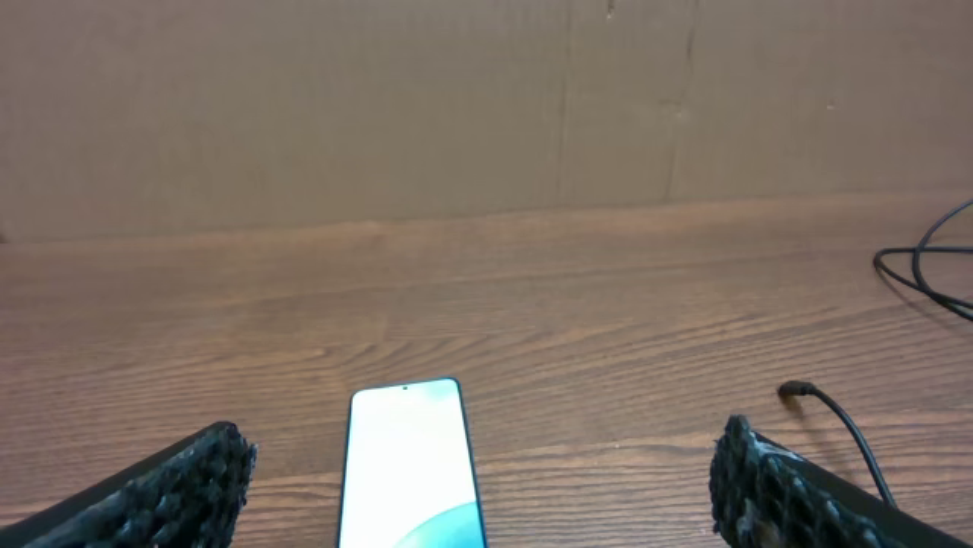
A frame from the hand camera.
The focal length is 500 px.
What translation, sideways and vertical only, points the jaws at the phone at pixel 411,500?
left: 1.6 inches, down: 6.2 inches

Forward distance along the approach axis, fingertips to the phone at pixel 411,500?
4.6 inches

